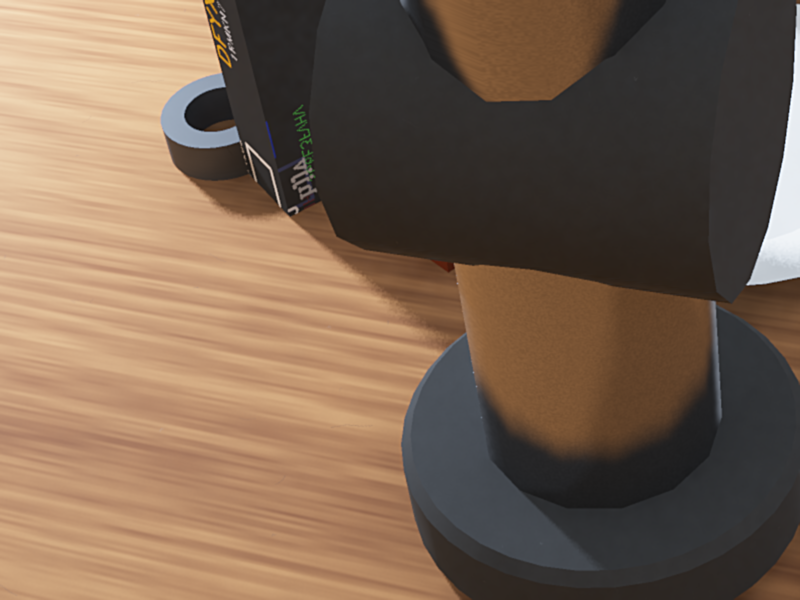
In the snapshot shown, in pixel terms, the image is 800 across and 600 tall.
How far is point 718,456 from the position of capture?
2.201 ft

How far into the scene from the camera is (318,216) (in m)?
0.846

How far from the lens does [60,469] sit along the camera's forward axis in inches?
29.98

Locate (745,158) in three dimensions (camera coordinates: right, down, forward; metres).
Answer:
(0.099, -0.041, 0.567)

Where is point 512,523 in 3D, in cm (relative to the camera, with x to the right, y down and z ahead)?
(3.8, 7.5, 66.3)

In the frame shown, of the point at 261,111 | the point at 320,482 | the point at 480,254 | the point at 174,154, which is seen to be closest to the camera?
the point at 480,254

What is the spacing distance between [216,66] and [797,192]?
0.289 m

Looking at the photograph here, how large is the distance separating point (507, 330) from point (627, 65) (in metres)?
0.115

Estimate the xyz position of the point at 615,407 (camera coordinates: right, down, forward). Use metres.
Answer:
(0.069, 0.034, 0.627)

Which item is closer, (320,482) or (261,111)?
(320,482)

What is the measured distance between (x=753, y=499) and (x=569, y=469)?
0.063 metres

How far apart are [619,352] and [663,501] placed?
0.073m

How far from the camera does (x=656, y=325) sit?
60.9 centimetres

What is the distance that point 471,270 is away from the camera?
2.005 ft

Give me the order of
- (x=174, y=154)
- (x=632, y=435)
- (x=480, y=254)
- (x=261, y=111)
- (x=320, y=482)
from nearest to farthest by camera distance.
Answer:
(x=480, y=254) → (x=632, y=435) → (x=320, y=482) → (x=261, y=111) → (x=174, y=154)

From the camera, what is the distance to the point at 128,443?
766 millimetres

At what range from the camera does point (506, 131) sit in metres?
0.545

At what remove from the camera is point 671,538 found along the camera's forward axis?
0.649 meters

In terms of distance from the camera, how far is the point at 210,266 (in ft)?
2.734

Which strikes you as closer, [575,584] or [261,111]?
[575,584]

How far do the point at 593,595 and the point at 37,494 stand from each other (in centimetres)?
23.0

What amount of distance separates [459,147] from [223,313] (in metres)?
0.278

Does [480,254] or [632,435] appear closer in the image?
[480,254]
